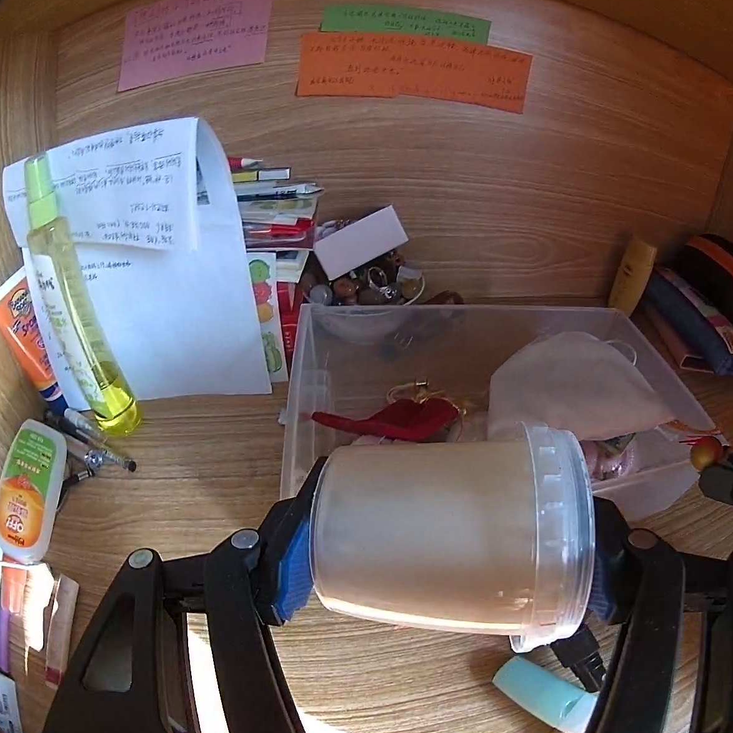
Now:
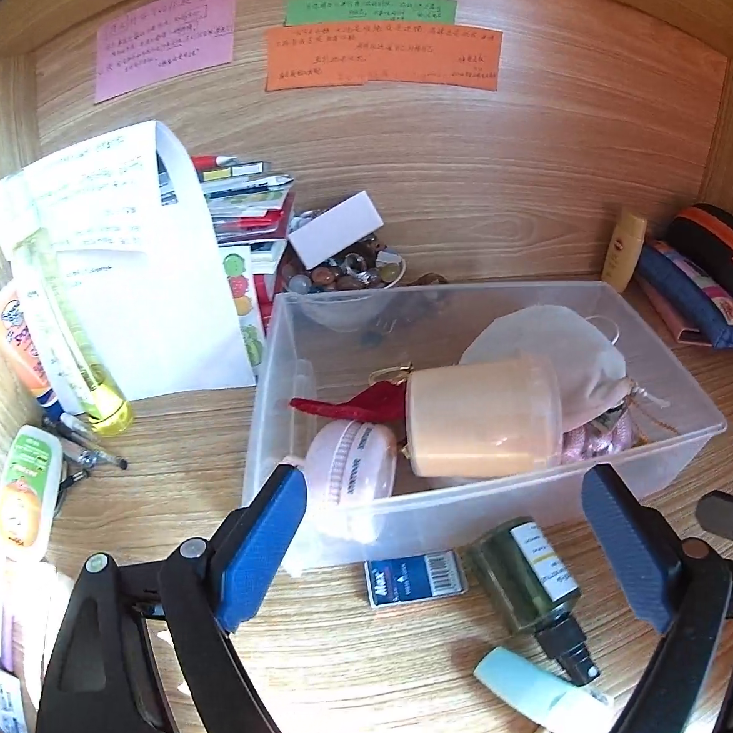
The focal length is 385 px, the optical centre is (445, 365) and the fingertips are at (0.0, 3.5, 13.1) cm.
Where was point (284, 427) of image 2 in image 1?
[305, 438]
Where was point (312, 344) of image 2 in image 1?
[330, 355]
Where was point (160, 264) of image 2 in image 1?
[186, 265]
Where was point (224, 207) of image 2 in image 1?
[253, 212]
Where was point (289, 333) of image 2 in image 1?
[311, 343]
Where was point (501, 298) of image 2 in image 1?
[515, 320]
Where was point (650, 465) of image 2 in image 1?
[656, 487]
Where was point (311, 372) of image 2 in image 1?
[329, 383]
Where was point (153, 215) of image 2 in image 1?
[187, 215]
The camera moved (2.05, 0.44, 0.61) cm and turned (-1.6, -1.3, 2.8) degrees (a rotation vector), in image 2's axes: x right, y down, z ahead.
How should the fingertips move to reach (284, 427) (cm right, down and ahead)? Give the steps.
Match in image 1: (305, 438)
Lens distortion: too large to triangulate
Depth by eye ≈ 20.3 cm
Right of the camera ≈ -9.2 cm
Down from the camera ≈ 3.5 cm
From the fingertips = (right, down, depth) - fingertips = (-9.2, 3.5, 20.3) - (0.0, 3.5, 13.1) = (-9.2, 0.0, 7.2) cm
Between the fingers? no
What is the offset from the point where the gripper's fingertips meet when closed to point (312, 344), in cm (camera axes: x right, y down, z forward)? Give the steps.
Match in image 1: (330, 355)
Lens distortion: too large to triangulate
Depth by eye ≈ 27.0 cm
Right of the camera ≈ -9.8 cm
Down from the camera ≈ -1.6 cm
From the fingertips = (right, down, depth) - fingertips = (-9.8, -1.6, 27.0) - (0.0, 3.5, 13.1) = (-9.8, -5.1, 13.9) cm
Between the fingers? no
